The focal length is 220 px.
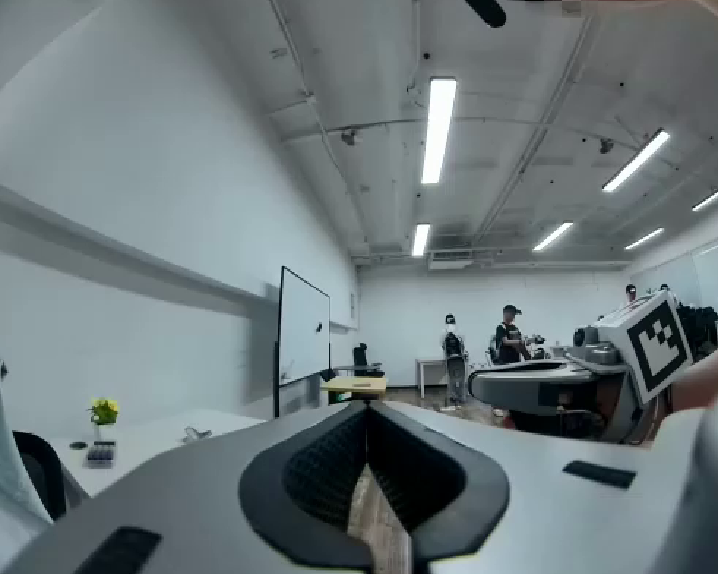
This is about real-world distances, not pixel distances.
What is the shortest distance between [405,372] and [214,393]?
5.186m

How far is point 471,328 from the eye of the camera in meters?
5.647

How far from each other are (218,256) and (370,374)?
4539mm

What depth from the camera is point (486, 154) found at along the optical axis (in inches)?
104.76

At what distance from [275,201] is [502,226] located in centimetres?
492.2

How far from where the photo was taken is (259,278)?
66.39 inches

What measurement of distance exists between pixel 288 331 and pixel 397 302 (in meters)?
4.703

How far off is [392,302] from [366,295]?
0.788 meters

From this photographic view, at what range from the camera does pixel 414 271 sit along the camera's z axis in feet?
20.695

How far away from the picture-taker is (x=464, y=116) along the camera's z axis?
198.2cm

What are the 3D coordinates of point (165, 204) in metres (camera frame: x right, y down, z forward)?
(-0.951, -0.407, 0.845)

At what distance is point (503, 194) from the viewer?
135.57 inches

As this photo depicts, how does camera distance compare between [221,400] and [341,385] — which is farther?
[341,385]

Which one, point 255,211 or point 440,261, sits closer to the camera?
point 255,211

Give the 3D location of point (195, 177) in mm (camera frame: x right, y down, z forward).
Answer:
(-942, -626, 1022)

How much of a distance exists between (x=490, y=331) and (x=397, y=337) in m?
2.656

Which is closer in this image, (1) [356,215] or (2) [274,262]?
(2) [274,262]

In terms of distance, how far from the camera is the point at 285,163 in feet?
7.276

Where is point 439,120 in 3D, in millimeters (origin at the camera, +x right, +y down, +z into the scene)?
(759, -1583, 1729)

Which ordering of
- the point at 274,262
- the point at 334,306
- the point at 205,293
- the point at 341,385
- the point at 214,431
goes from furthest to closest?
1. the point at 334,306
2. the point at 341,385
3. the point at 274,262
4. the point at 205,293
5. the point at 214,431

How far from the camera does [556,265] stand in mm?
5376

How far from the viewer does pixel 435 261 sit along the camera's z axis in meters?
5.541

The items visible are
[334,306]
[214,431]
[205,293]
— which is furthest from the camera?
[334,306]
